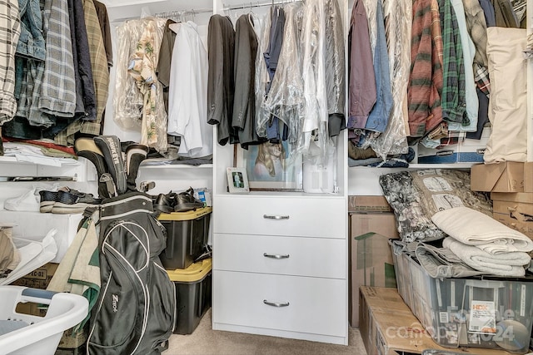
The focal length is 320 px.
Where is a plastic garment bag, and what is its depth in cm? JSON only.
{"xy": [140, 81], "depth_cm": 182.5}
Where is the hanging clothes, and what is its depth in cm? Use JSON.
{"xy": [189, 92], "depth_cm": 176.0}
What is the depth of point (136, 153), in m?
1.587
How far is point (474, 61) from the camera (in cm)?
154.6
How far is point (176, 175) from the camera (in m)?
2.178
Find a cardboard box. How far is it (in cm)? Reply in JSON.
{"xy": [370, 248], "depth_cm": 174.7}
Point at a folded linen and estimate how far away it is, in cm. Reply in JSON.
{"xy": [489, 259], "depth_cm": 122.3}
